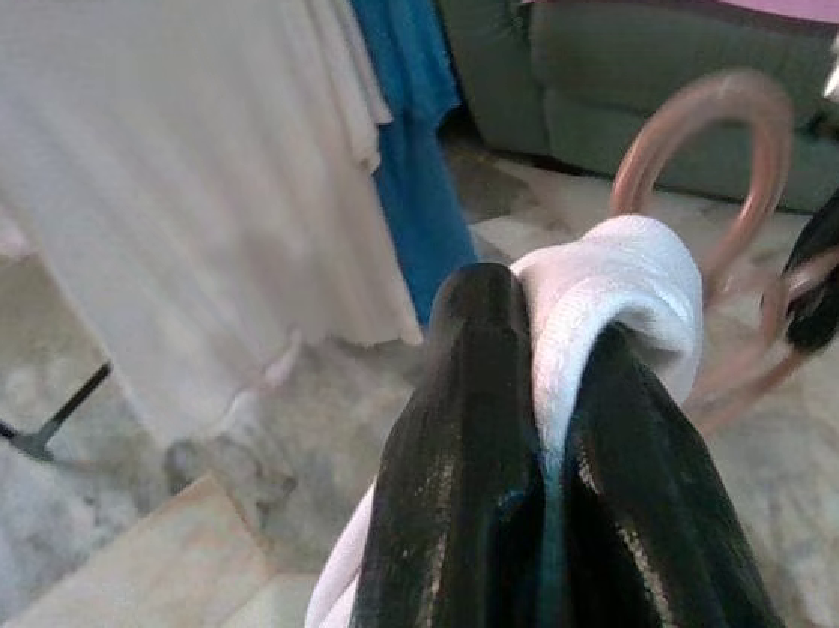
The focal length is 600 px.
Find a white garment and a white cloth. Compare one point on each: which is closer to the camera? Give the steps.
White garment: at (190, 105), depth ≈ 61.3 cm
White cloth: at (567, 275), depth ≈ 8.1 cm
Comparison: 8.1 < 61.3
Closer: white cloth
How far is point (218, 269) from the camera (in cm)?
72.4
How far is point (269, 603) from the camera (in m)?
0.78
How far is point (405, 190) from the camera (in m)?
0.82
